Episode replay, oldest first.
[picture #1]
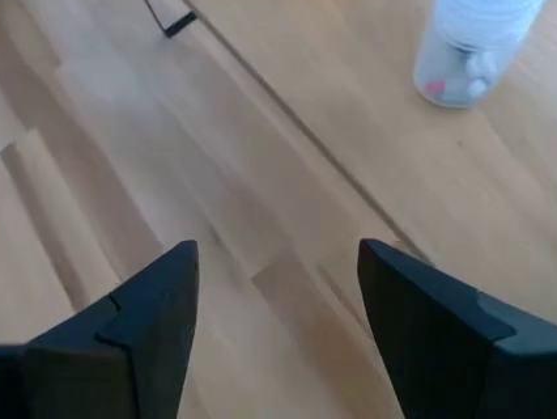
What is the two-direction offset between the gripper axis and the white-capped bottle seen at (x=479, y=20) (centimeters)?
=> Right 6.6 cm / up 5.8 cm.
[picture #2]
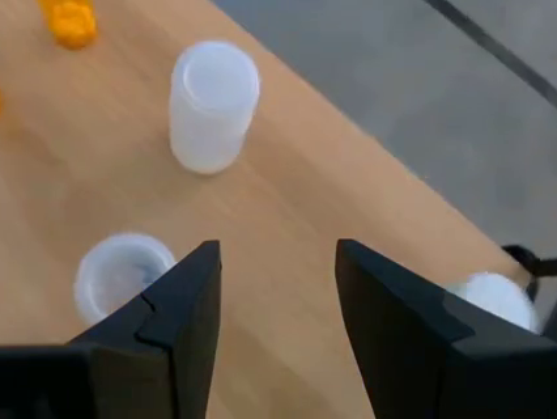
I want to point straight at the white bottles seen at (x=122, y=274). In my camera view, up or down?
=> Down.
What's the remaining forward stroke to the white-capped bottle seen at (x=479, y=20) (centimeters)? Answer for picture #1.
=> 5.3 cm.
